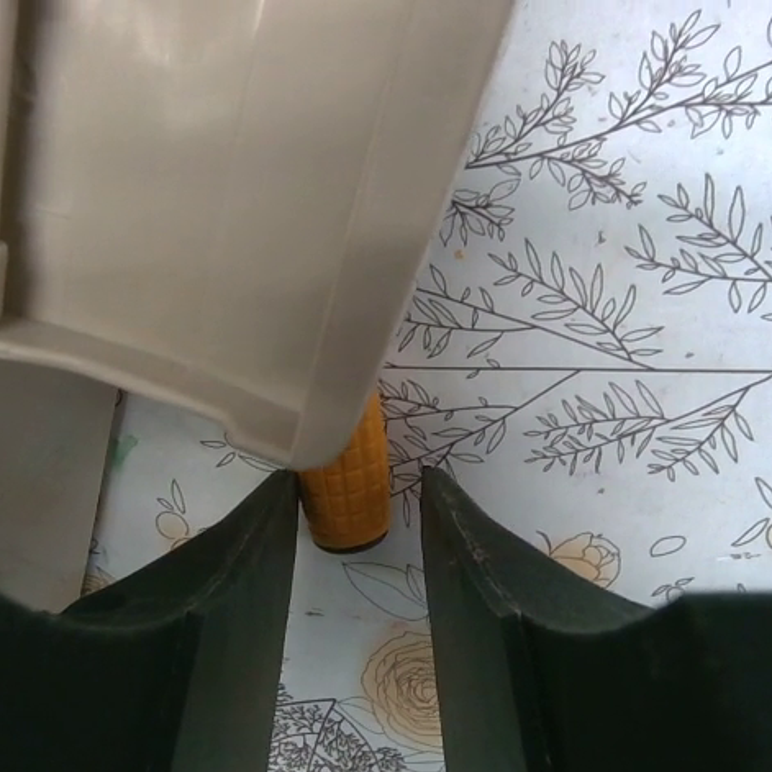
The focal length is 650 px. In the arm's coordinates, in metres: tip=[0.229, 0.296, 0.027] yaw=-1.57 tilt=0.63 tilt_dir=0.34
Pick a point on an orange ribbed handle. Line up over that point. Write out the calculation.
Orange ribbed handle: pixel (343, 492)
Going straight down, the gripper lands at: (358, 485)
Offset right in the picture ~ -0.001 m
Offset up in the picture ~ 0.002 m
Picture right, in the arm's axes = (cos(yaw), sin(yaw)) = (cos(-1.57), sin(-1.57)) = (0.001, -1.000)
Picture up, in the arm's axes = (-sin(yaw), cos(yaw)) = (1.000, 0.001)
Move = offset right * picture right + offset up * picture up = -0.001 * (0.001, -1.000) + 0.002 * (1.000, 0.001) = (0.002, 0.001) m
Goal = tip + move = (0.229, 0.296) + (0.002, 0.001) = (0.231, 0.297) m
Length of the move = sqrt(0.002**2 + 0.001**2) = 0.002 m
Lined up already (within 0.02 m)? 0.002 < 0.02, so yes
